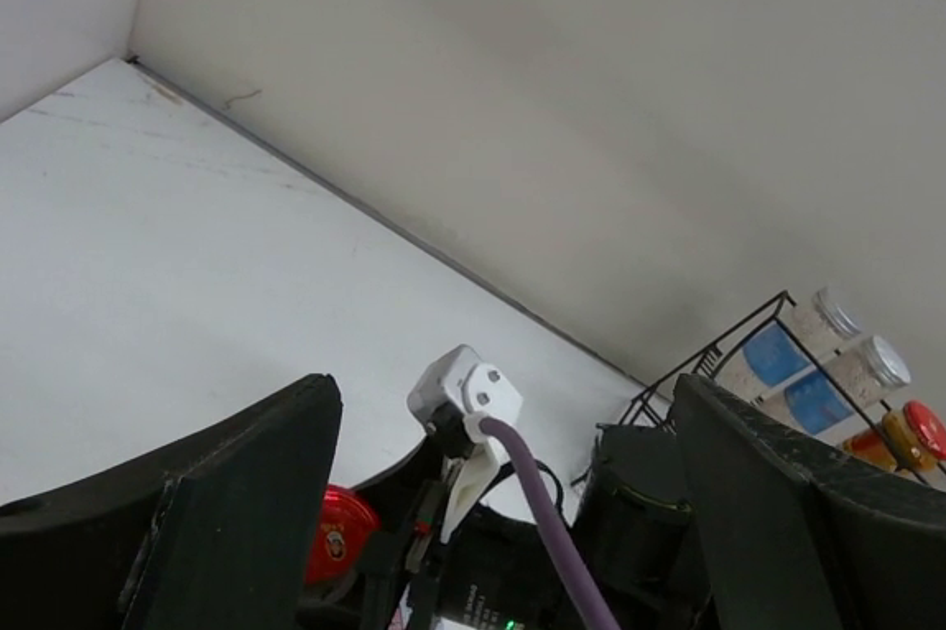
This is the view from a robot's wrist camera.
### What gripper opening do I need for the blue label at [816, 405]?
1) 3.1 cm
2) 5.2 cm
2)

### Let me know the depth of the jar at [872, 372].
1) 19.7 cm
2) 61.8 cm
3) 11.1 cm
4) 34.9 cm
2)

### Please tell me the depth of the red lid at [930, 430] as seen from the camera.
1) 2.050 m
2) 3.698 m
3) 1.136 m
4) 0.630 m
4)

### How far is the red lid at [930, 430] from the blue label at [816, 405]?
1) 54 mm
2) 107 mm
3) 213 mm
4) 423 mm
2)

